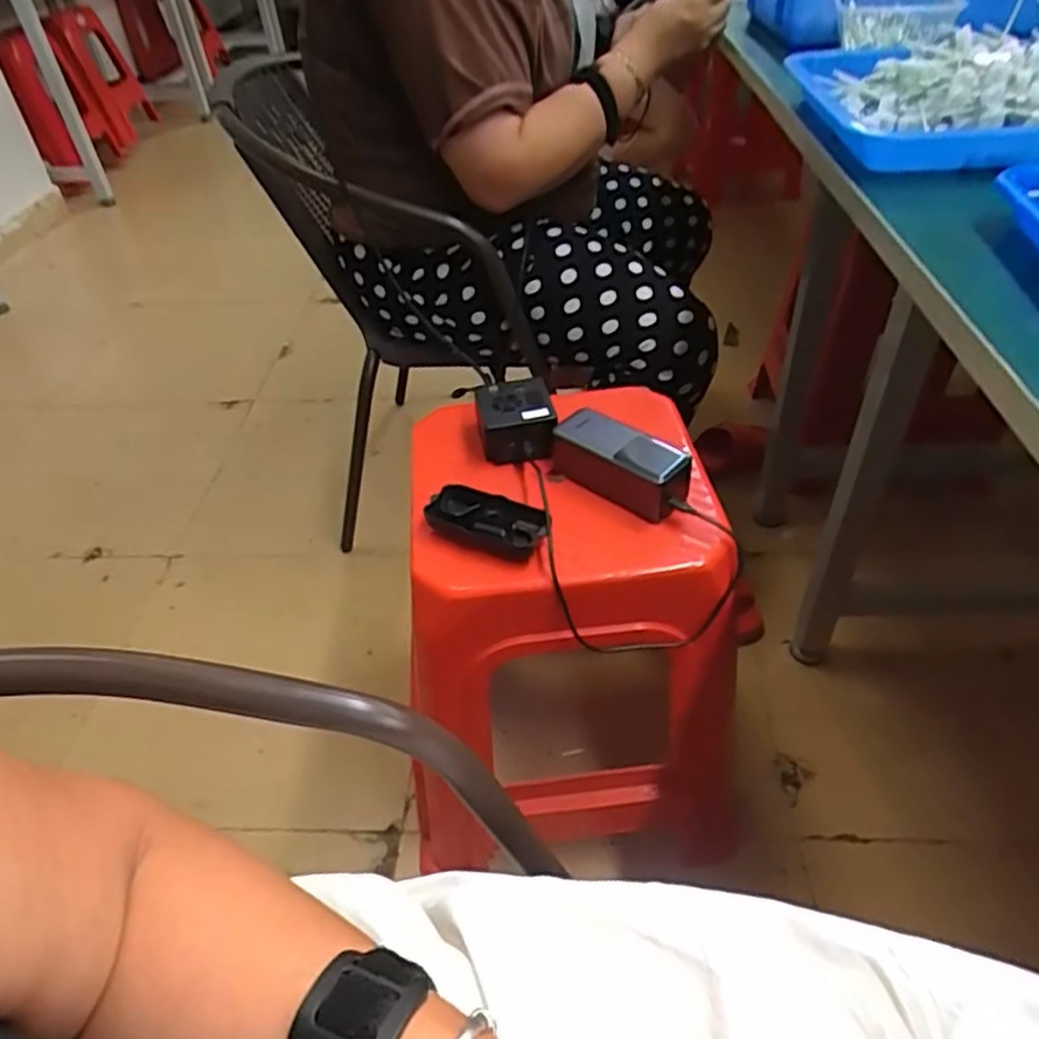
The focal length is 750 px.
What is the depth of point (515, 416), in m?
0.745
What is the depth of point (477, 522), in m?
0.654
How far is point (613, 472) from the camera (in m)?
0.681
